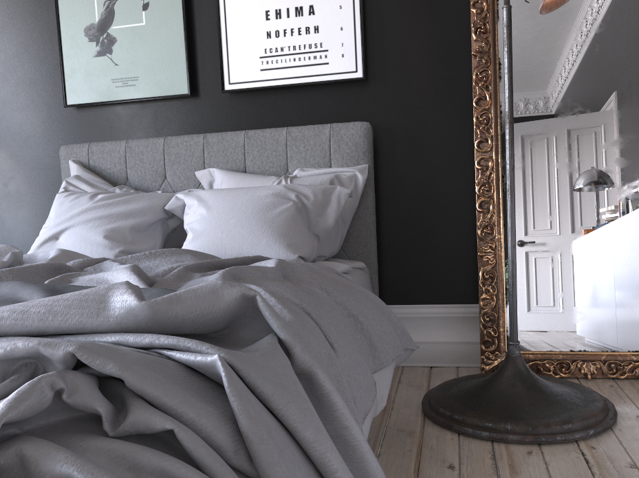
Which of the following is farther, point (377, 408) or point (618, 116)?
point (618, 116)

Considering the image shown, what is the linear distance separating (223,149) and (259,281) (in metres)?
1.54

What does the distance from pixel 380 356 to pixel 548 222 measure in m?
1.36

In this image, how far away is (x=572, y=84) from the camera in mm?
2928

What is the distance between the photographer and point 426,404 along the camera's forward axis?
254 centimetres

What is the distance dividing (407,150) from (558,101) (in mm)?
758

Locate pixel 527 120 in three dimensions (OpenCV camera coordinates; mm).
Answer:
(1007, -573, 2970)

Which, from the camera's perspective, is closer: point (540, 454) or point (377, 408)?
point (377, 408)

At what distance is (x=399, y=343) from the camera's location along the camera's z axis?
7.18 ft

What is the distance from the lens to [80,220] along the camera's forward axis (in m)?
2.82

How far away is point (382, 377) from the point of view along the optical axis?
2.03m

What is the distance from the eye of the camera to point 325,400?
3.62 feet

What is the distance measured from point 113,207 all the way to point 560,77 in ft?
7.28

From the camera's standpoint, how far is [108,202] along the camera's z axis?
2895 mm

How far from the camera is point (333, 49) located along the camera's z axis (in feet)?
10.5

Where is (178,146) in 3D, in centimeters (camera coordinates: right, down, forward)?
(-76, -50, 331)

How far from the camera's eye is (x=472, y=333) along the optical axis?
10.4ft

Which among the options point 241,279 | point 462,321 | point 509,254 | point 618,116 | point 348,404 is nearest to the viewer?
point 348,404

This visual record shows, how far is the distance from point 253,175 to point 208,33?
0.92 meters

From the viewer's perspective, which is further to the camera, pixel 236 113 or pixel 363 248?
pixel 236 113

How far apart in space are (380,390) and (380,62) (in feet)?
6.10

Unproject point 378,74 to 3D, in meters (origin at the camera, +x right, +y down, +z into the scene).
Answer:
(0.31, -0.86, 3.21)

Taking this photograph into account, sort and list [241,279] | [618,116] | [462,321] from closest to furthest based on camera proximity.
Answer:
[241,279], [618,116], [462,321]
